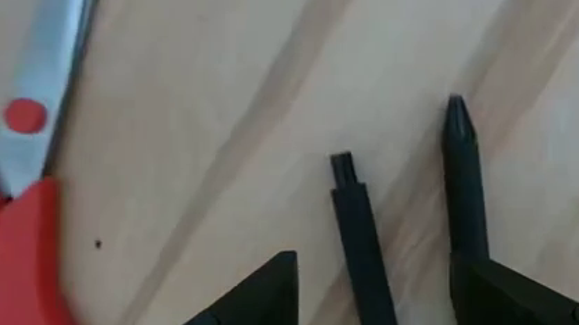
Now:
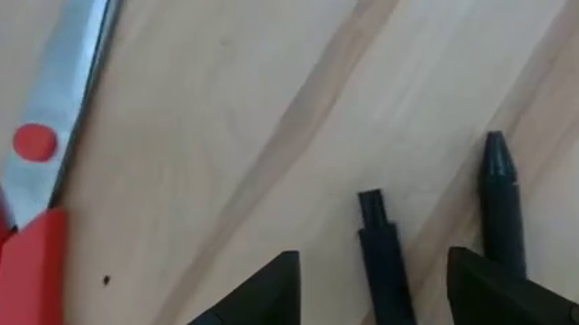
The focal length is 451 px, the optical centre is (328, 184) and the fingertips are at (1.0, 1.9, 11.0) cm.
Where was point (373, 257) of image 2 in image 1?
[345, 214]
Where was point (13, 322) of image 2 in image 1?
[13, 283]
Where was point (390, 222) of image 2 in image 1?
[361, 182]
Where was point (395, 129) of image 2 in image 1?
[363, 96]
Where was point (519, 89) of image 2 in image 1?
[479, 55]
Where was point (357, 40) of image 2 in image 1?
[326, 14]
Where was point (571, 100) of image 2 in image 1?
[527, 64]
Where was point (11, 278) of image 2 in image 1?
[9, 242]
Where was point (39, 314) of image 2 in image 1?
[37, 275]
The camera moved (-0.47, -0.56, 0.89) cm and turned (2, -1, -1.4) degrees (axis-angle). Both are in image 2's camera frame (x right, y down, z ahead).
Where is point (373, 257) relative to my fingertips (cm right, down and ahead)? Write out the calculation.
Same point in image 1: (345, 214)
Lens distortion: small
Corrected for the turn = (345, 214) rotated by (-2, 1, 1.4) degrees = (352, 230)
Parallax in y = 230 − 257 = -27 px
Pixels from centre = 230 − 184 = 46 px
Depth = (focal length × move down − pixels from centre × move ahead) / parallax = (451 × (-0.56) − 46 × 0.89) / (-27) = (-252.56 − 40.94) / (-27) = -293.5 / (-27) = 10.9 cm
Right of the camera = (x − centre x) × depth / focal length = (373 − 328) × 10.9 / 451 = 1.1 cm
Down from the camera = (y − centre y) × depth / focal length = (257 − 184) × 10.9 / 451 = 1.8 cm
Offset = (right, down, depth) − fingertips = (1.1, 1.8, 10.9) − (1.0, 1.9, 11.0) = (0.1, -0.1, -0.1) cm
If I closed now, would that point be between the fingertips? yes
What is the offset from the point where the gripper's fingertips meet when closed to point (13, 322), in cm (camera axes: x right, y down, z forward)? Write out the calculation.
Same point in image 1: (13, 283)
Lens distortion: small
Corrected for the turn = (13, 283) rotated by (-2, 1, 1.4) degrees = (20, 291)
Parallax in y = 291 − 322 = -31 px
Pixels from centre = 291 − 184 = 107 px
Depth = (focal length × move down − pixels from centre × move ahead) / parallax = (451 × (-0.56) − 107 × 0.89) / (-31) = (-252.56 − 95.23) / (-31) = -347.79 / (-31) = 11.2 cm
Right of the camera = (x − centre x) × depth / focal length = (13 − 328) × 11.2 / 451 = -7.8 cm
Down from the camera = (y − centre y) × depth / focal length = (322 − 184) × 11.2 / 451 = 3.4 cm
Offset = (right, down, depth) − fingertips = (-7.8, 3.4, 11.2) − (1.0, 1.9, 11.0) = (-8.8, 1.5, 0.2) cm
If I closed now, would that point be between the fingertips? no
